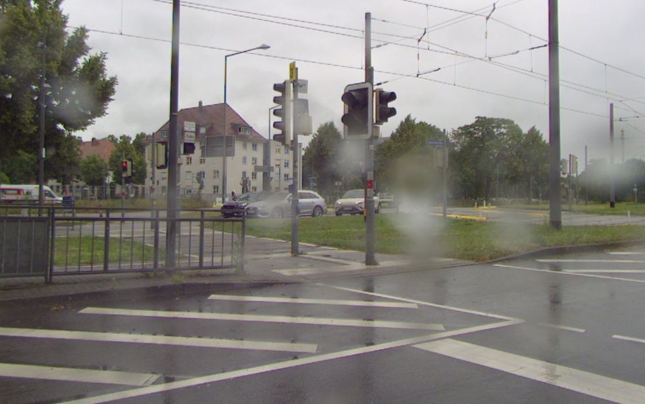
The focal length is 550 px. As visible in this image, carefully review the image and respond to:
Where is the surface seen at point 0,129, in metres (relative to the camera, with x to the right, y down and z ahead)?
(-16.85, -3.61, 27.48)

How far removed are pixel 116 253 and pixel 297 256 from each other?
3528mm

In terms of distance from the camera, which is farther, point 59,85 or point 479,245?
point 59,85

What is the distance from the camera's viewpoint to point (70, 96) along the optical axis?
2845cm

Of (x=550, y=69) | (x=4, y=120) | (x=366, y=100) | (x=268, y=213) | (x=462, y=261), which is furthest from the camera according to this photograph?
(x=4, y=120)

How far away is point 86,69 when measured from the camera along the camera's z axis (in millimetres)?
28643

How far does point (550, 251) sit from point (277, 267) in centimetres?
602

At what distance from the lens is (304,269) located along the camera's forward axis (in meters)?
9.10

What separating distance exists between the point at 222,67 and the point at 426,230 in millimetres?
20493

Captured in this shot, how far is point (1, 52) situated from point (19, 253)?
24174mm

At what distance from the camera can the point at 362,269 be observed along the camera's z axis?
9416 mm

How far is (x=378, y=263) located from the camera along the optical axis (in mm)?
9837

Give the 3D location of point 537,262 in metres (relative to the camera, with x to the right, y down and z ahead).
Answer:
(4.40, 1.18, 11.84)

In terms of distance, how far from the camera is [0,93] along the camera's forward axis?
27.9 meters

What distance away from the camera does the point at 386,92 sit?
994 centimetres

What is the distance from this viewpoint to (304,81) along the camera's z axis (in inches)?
500

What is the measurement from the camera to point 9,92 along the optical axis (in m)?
25.7

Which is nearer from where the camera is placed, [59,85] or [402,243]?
[402,243]

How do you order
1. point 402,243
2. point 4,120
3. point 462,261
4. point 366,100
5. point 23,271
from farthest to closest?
1. point 4,120
2. point 402,243
3. point 462,261
4. point 366,100
5. point 23,271

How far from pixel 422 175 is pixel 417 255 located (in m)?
69.3

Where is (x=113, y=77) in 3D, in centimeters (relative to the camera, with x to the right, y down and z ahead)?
(-1096, -627, 2790)

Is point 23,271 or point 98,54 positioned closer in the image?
point 23,271

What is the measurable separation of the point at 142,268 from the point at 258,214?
15.2 metres
